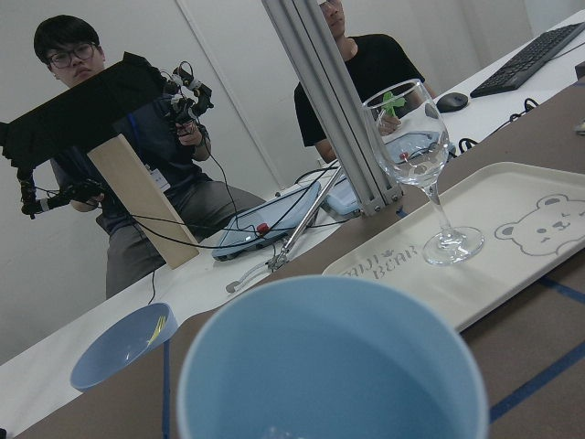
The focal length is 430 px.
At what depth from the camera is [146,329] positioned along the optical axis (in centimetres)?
81.1

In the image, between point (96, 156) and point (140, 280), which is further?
point (140, 280)

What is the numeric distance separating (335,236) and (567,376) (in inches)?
15.64

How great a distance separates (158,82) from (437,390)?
3.620ft

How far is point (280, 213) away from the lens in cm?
110.5

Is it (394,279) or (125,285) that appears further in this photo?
(125,285)

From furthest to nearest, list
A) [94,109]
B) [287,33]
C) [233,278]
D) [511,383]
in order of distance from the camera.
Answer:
[94,109]
[233,278]
[287,33]
[511,383]

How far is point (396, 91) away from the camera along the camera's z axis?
0.425 m

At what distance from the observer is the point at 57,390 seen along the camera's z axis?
0.932 meters

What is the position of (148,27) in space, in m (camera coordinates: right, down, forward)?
(-0.739, -0.993, 2.173)

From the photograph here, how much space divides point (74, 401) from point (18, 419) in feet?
1.378

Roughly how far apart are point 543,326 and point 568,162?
0.926ft

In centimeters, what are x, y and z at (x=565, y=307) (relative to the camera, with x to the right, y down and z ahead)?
(22.7, 7.2, 35.4)

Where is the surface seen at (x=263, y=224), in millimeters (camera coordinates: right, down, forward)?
(-71, 6, 1032)

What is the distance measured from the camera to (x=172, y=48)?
7.314 feet

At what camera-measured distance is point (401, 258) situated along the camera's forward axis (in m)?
0.530

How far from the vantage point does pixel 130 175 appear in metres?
1.135

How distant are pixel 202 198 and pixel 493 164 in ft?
3.567

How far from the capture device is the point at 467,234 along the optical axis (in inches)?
19.73

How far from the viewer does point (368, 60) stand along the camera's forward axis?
1.535m

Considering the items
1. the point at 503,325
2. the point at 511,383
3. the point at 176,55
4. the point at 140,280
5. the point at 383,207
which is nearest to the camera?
the point at 511,383

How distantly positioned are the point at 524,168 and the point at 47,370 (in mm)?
1125
